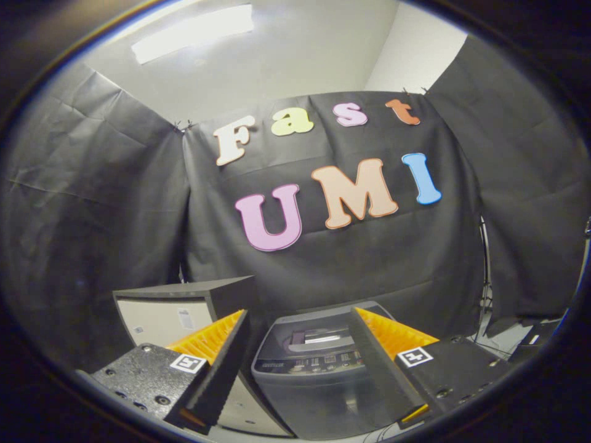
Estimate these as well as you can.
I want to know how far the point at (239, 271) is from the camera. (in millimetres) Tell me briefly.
From the viewpoint of this photo, the point at (239, 271) is 850mm away.
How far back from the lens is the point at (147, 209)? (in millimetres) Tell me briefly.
In camera coordinates, the point at (147, 209) has a depth of 710mm.
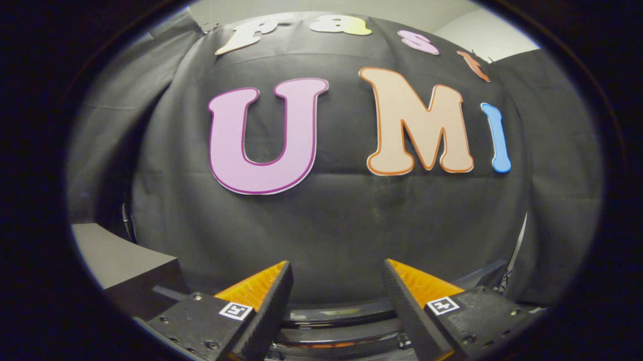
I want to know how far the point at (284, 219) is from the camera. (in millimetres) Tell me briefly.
From the viewpoint of this photo, the point at (284, 219) is 358mm away.
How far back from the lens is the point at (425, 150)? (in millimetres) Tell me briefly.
In camera coordinates, the point at (425, 150) has a depth of 356mm.
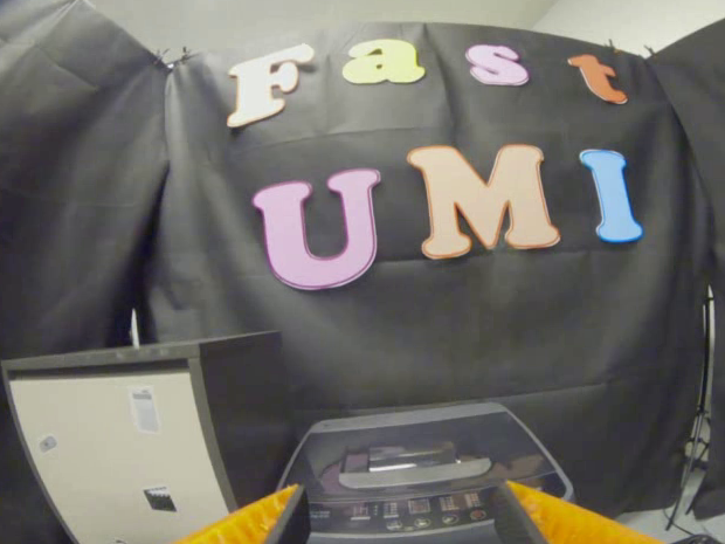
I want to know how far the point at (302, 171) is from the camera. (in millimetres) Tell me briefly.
From the viewpoint of this photo, the point at (302, 171) is 869mm away.
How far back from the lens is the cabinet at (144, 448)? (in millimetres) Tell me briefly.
In camera coordinates, the cabinet at (144, 448) has a depth of 358mm.
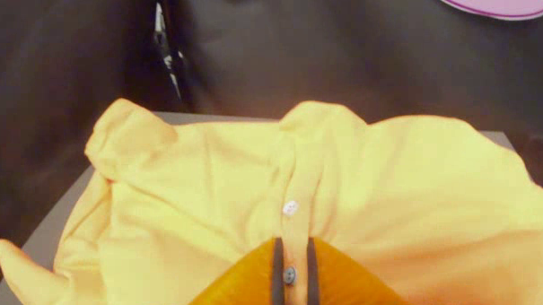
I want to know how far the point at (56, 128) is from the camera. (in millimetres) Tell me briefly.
From the viewpoint of this photo, the point at (56, 128) is 287mm away.
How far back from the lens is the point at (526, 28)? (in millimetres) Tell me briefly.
In camera coordinates, the point at (526, 28) has a depth of 272mm.
